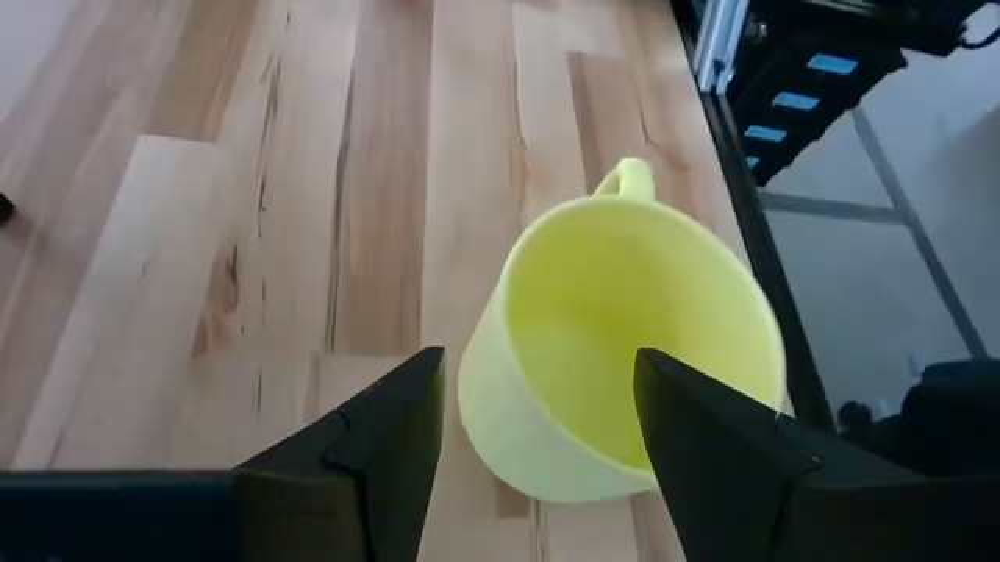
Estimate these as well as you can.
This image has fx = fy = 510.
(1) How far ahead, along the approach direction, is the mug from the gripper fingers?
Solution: around 2.9 inches
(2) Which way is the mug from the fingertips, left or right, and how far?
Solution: right: 1.3 inches
